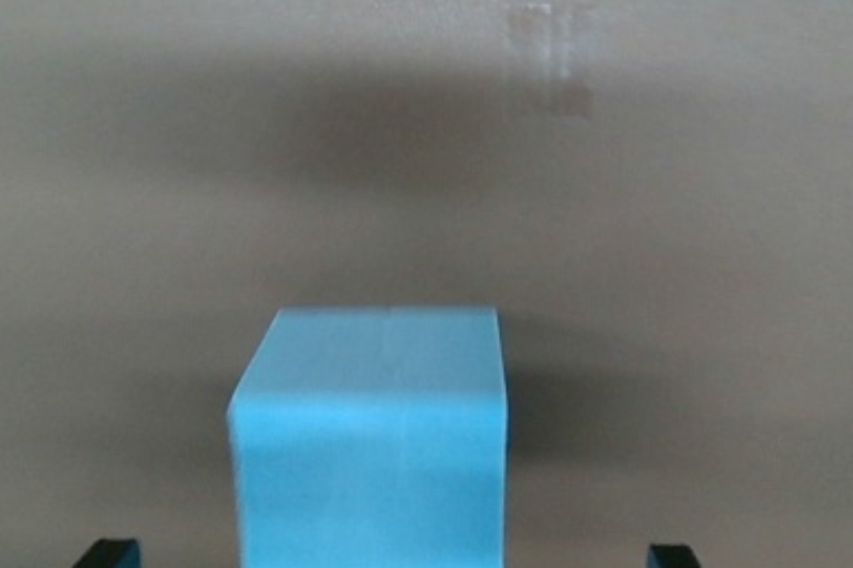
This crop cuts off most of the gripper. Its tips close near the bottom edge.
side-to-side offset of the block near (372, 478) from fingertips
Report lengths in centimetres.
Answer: left: 0.8cm
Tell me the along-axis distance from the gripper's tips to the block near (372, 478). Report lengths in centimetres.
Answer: ~3.2cm
